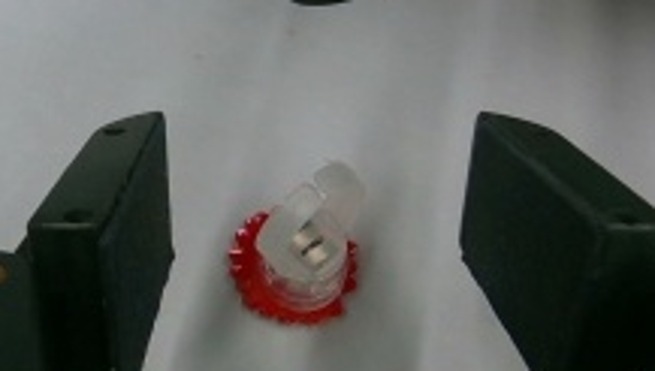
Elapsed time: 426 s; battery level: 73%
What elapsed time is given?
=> The elapsed time given is 426 s.
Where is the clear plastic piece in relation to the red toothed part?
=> The clear plastic piece is on top of the red toothed part.
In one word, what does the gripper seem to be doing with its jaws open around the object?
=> Grasping
So which is further, pixel column 76, row 294 or pixel column 182, row 182?
=> pixel column 182, row 182
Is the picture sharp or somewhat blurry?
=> Somewhat blurry
what depth is the small red gear @ column 276, row 297 at
=> around 4.7in
